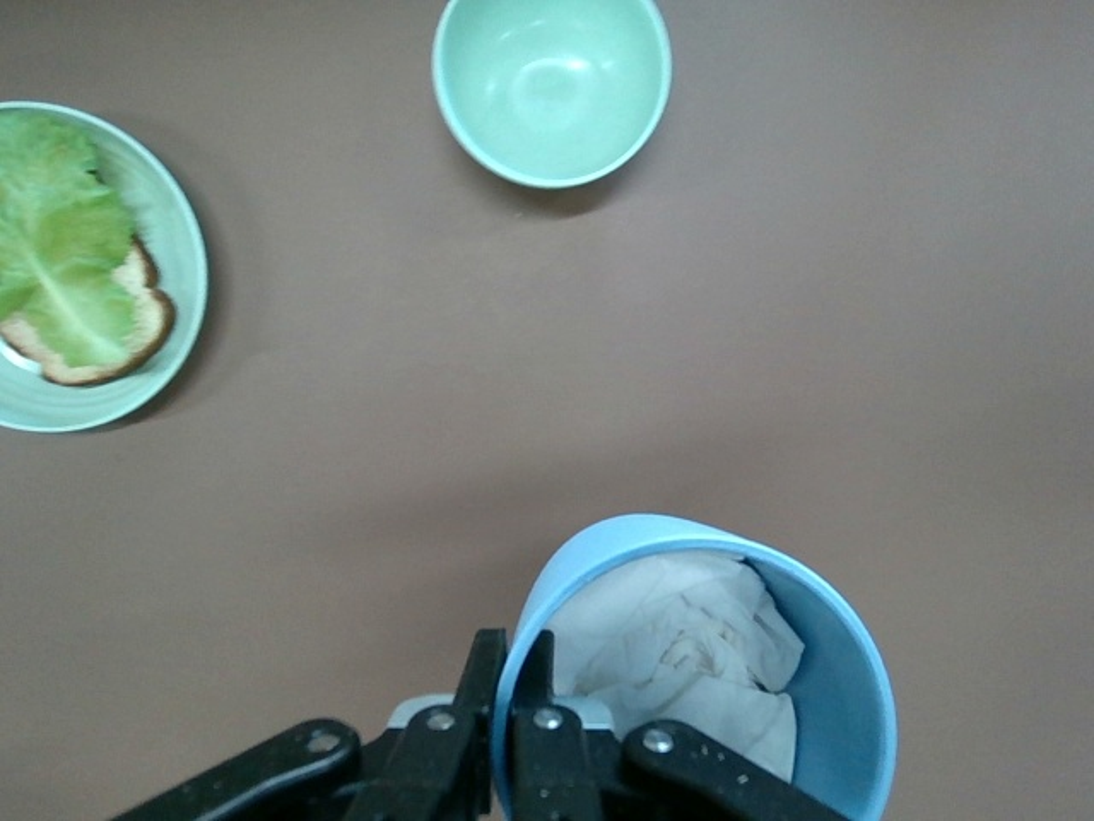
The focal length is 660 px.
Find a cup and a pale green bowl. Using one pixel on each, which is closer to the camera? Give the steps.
Cup: pixel (841, 691), depth ≈ 15.5 cm
Pale green bowl: pixel (552, 86), depth ≈ 41.8 cm
Compare the depths: 15.5 < 41.8
Closer to the camera: cup
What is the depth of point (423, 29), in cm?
42.3
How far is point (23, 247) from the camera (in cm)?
39.0
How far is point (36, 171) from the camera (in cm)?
39.2
